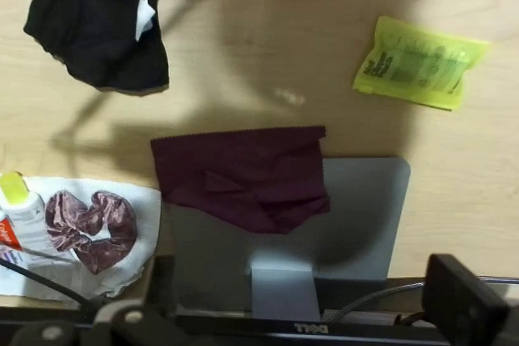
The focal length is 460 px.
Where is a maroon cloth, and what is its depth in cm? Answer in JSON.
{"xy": [242, 174], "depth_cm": 46.2}
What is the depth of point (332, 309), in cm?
56.2
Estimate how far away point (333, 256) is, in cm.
51.6
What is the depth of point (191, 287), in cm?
55.2
